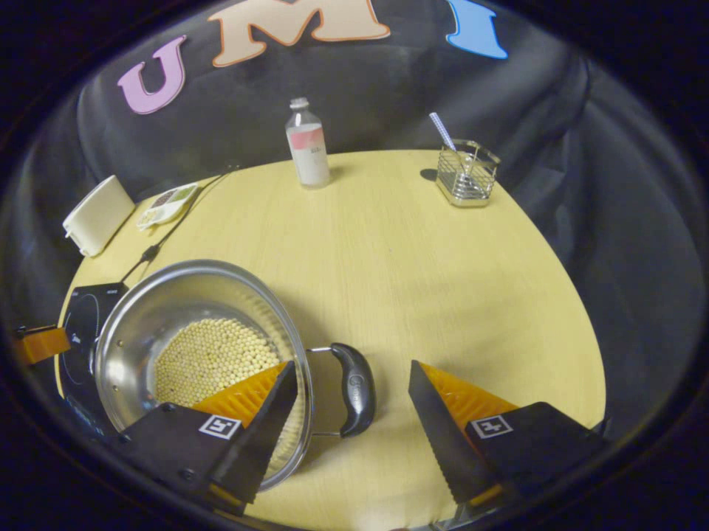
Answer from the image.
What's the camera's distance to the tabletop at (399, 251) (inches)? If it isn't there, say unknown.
It's about 12.0 inches away.

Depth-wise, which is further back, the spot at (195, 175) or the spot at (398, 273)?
I think the spot at (195, 175).

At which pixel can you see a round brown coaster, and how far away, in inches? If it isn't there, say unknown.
unknown

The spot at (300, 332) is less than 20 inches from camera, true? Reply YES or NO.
YES

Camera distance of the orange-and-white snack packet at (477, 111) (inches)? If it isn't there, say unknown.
unknown

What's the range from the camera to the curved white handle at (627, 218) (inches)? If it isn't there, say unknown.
unknown

